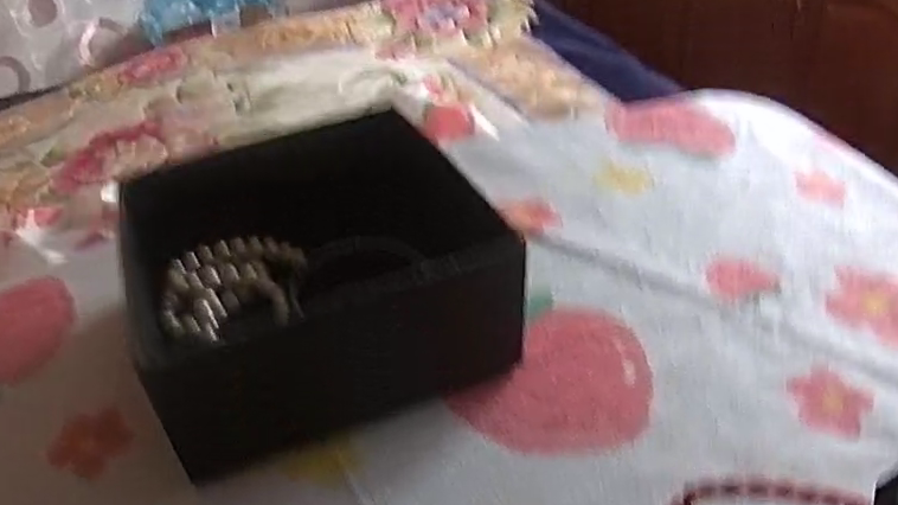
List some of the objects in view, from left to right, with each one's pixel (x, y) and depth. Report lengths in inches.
- silver bead bracelet: [205, 287]; 11.0 in
- black box: [444, 313]; 9.1 in

